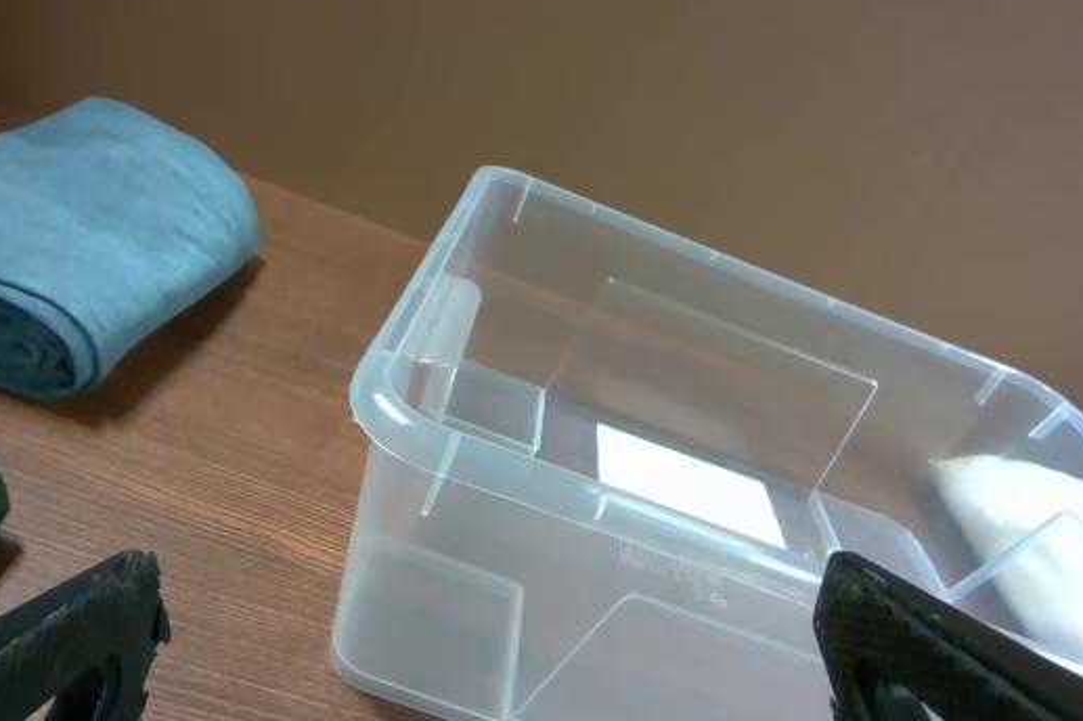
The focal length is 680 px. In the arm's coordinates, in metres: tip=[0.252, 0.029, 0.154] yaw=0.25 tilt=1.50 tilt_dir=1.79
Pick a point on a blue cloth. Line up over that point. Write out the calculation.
Blue cloth: at (32, 239)
Where the gripper would land: below the image
Error right in the image ≈ -0.201 m
Error up in the image ≈ 0.251 m
Image right, in the arm's axes = (cos(yaw), sin(yaw)) = (cos(0.25), sin(0.25)) = (0.969, 0.247)
Image up, in the arm's axes = (-sin(yaw), cos(yaw)) = (-0.247, 0.969)
Move = error right × image right + error up × image up = -0.201 × (0.969, 0.247) + 0.251 × (-0.247, 0.969) = (-0.257, 0.194) m
New position = tip + move = (0.252, 0.029) + (-0.257, 0.194) = (-0.005, 0.223) m
Distance to move = √((-0.257)² + 0.194²) = 0.322 m
Lined up before moving (within 0.02 m)? 0.322 ≥ 0.02, so no
